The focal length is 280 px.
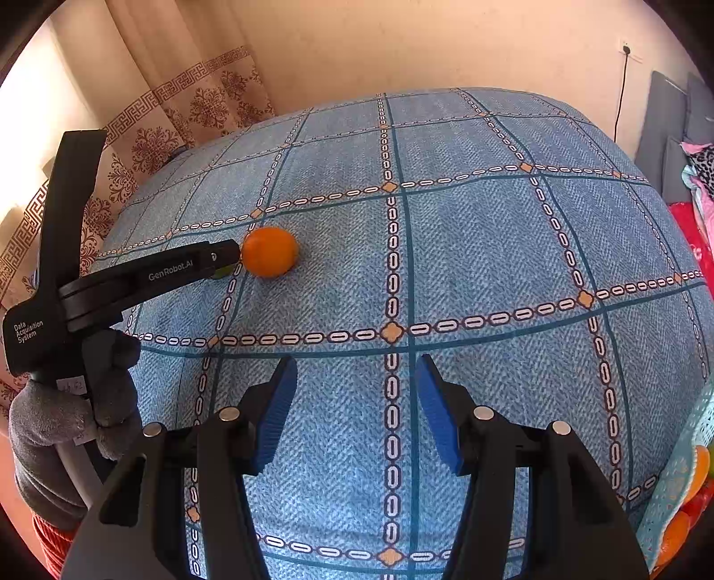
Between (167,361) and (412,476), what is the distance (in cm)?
19.5

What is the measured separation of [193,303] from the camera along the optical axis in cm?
20.4

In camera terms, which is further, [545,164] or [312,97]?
[312,97]

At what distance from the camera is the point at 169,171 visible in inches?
15.75

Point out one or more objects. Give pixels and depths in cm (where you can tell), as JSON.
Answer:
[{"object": "orange fruit", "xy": [269, 251], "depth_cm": 18.0}, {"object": "green fruit", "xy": [222, 272]}, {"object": "white lattice basket", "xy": [678, 482]}]

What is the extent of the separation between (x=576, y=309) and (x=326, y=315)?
0.158 meters

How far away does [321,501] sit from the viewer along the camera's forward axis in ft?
0.366

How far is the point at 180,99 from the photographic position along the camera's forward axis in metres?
0.480

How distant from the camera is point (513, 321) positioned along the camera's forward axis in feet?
0.449

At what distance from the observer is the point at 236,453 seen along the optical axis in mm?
62

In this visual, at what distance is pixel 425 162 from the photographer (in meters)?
0.227

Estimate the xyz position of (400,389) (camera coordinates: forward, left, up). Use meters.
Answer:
(0.137, -0.024, -0.051)

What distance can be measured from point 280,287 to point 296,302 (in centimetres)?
2.1

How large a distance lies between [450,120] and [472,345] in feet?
0.885

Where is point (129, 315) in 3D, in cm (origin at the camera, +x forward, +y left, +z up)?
(21.2, 23.1, -2.3)

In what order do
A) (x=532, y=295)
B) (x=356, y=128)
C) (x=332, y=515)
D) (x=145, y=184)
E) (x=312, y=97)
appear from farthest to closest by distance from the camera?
(x=312, y=97) > (x=145, y=184) > (x=356, y=128) > (x=532, y=295) > (x=332, y=515)

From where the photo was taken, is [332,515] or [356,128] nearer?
[332,515]

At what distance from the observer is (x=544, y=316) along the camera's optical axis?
13.1 cm
